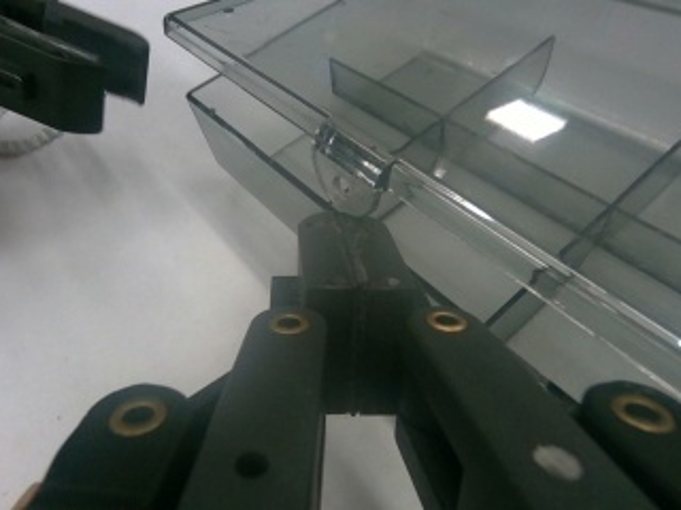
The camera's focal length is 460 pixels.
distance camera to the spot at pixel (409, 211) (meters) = 0.17
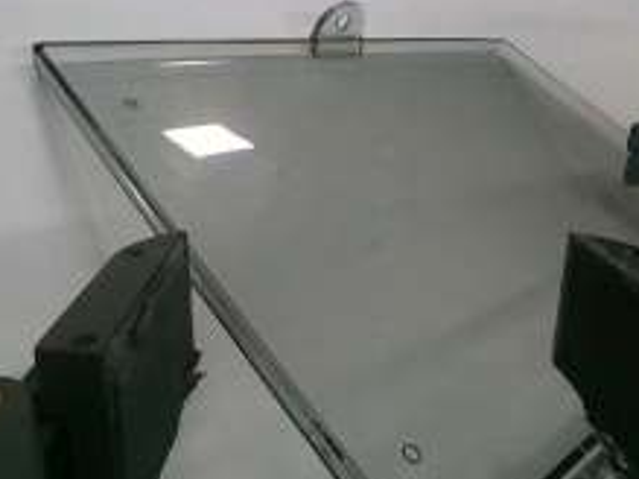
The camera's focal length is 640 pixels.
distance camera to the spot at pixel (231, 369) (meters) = 0.12
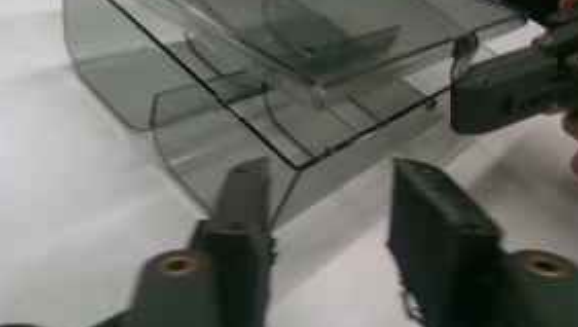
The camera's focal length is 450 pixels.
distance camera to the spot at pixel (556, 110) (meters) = 0.18
